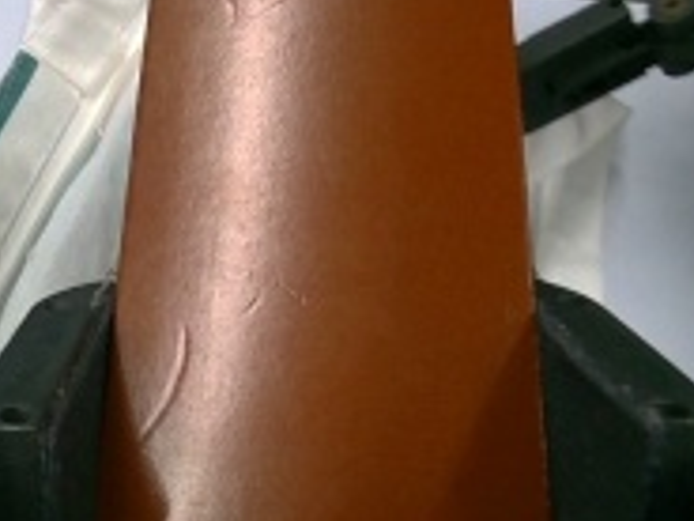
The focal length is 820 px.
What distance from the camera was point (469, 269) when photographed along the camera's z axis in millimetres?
95

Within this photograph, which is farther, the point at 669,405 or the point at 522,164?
the point at 522,164

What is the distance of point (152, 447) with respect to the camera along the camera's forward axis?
83 millimetres

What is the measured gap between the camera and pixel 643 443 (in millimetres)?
74

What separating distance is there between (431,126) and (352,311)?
0.026 meters

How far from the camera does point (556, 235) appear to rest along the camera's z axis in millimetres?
303

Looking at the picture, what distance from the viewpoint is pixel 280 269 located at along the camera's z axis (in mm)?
92

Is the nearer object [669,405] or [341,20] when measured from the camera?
[669,405]

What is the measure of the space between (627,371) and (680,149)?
0.274 metres

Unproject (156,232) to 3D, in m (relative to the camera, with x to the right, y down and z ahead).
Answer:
(-0.022, -0.003, 0.093)

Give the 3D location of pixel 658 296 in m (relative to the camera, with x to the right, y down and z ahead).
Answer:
(0.104, 0.013, 0.295)

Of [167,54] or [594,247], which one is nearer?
[167,54]

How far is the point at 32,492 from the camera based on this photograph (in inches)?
2.63

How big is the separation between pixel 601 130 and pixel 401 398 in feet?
0.801

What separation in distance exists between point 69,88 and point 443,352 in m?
0.224

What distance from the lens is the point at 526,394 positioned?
9.1 centimetres

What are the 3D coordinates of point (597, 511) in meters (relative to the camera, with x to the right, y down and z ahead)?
(0.023, 0.024, 0.080)

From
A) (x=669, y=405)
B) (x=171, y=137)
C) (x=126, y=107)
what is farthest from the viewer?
(x=126, y=107)

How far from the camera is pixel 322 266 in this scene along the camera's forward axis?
9.3 cm

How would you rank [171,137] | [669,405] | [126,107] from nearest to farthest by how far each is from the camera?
[669,405], [171,137], [126,107]

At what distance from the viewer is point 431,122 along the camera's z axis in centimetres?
10.3

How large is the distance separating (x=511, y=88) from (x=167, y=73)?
4.4cm

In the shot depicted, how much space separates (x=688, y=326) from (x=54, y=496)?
0.850 ft
